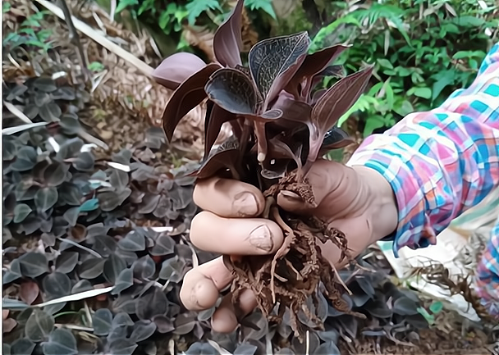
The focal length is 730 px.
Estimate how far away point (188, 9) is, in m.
0.80
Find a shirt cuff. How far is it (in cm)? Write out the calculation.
Location: (403, 188)
Edges: (378, 134), (426, 246)
Span in pixels = √((426 - 378)² + (246 - 134)²) = 122 px
Physical span ≈ 8.0 cm
Depth = focal length · physical span / span in pixels = 730 · 8.0 / 122 = 47.9 cm
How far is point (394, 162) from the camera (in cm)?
48.1
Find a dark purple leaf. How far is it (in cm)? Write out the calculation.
Location: (335, 106)
Edges: (308, 159), (371, 65)
Span in pixels = √((371 - 308)² + (159 - 65)²) = 113 px
Physical span ≈ 5.6 cm
Depth = focal length · physical span / span in pixels = 730 · 5.6 / 113 = 36.2 cm
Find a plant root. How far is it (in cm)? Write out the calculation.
Location: (292, 263)
Edges: (295, 175), (295, 335)
Span in pixels = 335 - 175 = 160 px
Physical span ≈ 8.5 cm
Depth = focal length · physical span / span in pixels = 730 · 8.5 / 160 = 38.8 cm
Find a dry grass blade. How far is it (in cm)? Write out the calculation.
Location: (77, 297)
Edges: (33, 306), (114, 287)
Span in pixels = √((114 - 33)² + (306 - 287)²) = 83 px
Physical span ≈ 8.2 cm
Depth = focal length · physical span / span in pixels = 730 · 8.2 / 83 = 72.1 cm
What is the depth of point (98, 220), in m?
0.77
